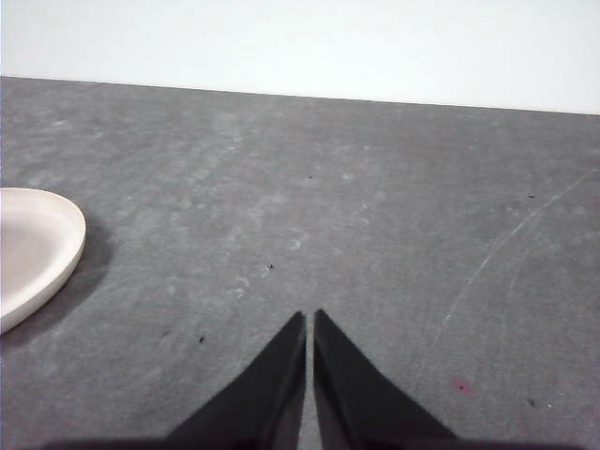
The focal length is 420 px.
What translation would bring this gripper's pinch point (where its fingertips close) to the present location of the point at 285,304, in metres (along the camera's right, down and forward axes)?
(-0.017, 0.027, 0.175)

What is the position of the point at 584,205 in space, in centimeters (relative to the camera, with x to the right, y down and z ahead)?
(27.6, -1.8, 42.3)

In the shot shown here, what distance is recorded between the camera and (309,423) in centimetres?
22.4

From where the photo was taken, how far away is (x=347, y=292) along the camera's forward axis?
31.1 cm

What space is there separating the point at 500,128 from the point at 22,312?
1.944 ft

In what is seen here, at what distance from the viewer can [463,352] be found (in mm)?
267

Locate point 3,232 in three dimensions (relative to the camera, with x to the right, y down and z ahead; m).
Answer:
(-0.263, 0.007, 0.367)

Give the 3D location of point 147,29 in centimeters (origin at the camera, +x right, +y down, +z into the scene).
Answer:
(-26.6, -32.4, 70.8)

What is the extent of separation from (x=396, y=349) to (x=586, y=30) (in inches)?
23.38

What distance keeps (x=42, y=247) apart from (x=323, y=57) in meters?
0.505

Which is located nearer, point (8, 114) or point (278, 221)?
point (278, 221)

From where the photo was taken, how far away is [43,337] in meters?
0.269

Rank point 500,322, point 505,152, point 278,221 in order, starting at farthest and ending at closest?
point 505,152, point 278,221, point 500,322

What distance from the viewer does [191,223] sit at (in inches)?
15.13

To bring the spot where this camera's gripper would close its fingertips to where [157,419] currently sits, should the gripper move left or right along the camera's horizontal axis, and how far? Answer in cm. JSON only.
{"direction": "left", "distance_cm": 8.0}

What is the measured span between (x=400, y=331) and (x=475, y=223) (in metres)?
0.164

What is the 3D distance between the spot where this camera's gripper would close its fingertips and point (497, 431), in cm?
16.0

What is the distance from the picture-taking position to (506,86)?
65.8cm

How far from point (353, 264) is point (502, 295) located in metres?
0.111

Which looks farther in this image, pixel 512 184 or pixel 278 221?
pixel 512 184

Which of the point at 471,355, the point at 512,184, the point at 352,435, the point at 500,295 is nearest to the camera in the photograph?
the point at 352,435

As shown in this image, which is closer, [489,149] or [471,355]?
[471,355]

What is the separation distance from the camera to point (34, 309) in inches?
10.99

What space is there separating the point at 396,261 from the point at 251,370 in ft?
0.881

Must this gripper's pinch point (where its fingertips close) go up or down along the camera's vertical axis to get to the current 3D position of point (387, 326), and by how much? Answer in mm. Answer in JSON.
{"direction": "down", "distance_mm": 39}

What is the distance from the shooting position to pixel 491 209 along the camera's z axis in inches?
16.26

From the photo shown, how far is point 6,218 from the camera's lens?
369 millimetres
